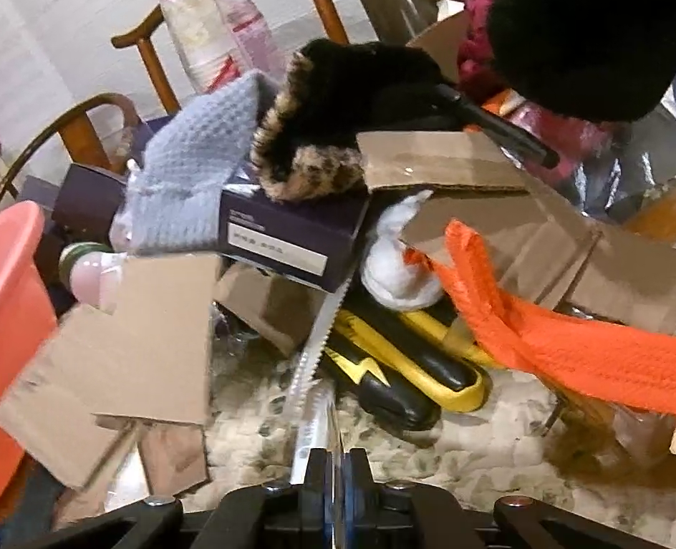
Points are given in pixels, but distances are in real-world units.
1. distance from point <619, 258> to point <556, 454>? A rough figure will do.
7 centimeters
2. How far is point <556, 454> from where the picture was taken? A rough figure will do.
17 centimeters
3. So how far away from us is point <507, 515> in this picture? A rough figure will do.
8 centimeters
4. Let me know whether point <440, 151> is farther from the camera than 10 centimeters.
Yes
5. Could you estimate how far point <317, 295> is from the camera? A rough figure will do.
26 centimeters
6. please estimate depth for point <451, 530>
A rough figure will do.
8 centimeters
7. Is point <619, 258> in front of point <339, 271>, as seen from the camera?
Yes
